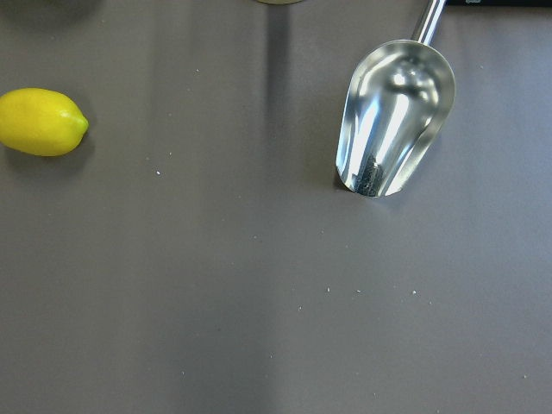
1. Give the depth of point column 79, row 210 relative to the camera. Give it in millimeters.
403 millimeters.
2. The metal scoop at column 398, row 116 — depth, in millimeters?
384 millimeters.
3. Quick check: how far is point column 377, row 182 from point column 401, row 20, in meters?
0.188 meters.
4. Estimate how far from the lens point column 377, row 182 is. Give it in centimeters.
38.2 centimeters.
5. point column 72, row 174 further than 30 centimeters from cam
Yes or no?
Yes.
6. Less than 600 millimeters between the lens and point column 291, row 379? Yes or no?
Yes.
